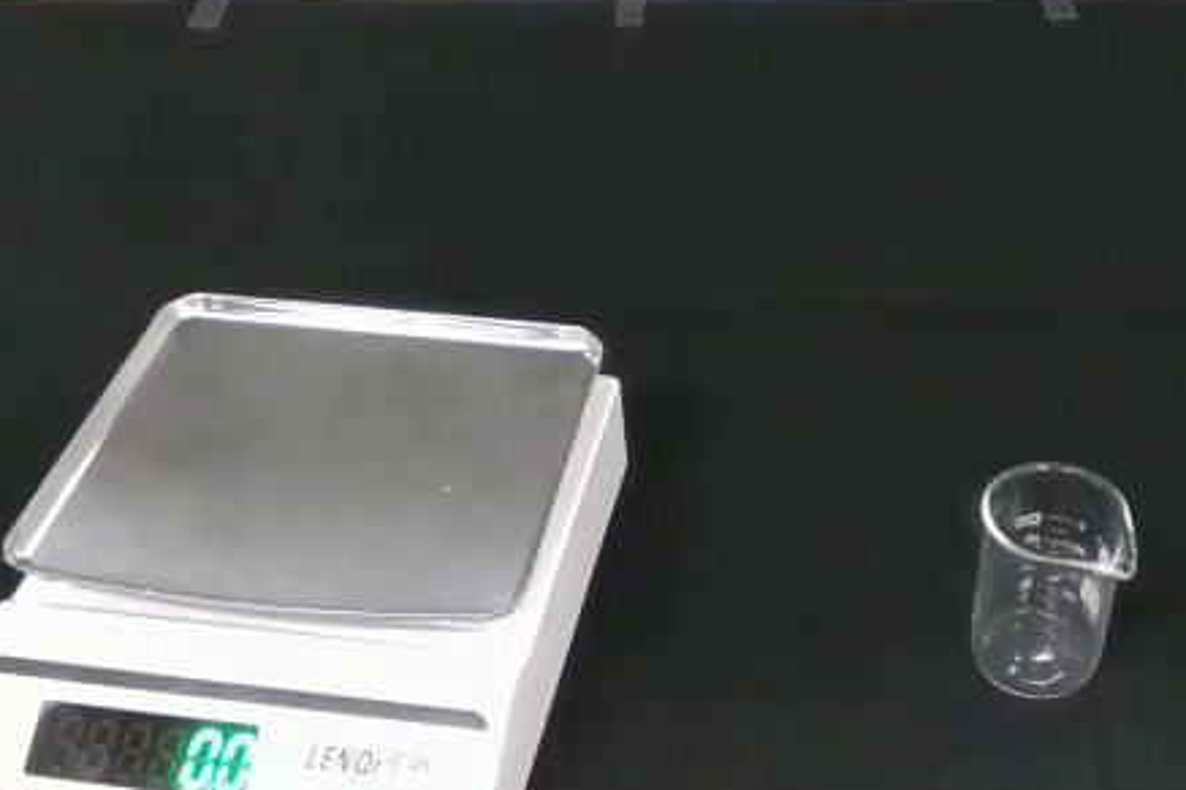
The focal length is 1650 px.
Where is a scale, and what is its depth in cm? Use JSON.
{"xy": [286, 620], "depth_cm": 57.1}
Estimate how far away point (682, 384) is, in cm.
75.7
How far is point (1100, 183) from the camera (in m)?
0.885
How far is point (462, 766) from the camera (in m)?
0.545
